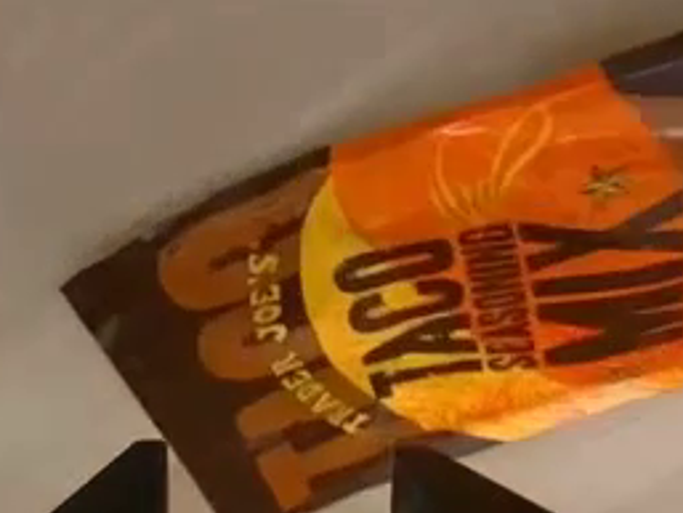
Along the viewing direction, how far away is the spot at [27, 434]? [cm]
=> Approximately 13.2cm.
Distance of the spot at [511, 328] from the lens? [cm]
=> That's 13.6cm.
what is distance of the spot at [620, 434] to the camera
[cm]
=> That's 19.1cm.
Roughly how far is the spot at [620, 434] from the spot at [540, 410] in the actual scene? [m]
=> Somewhere around 0.056m.
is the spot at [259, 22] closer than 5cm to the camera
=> No.
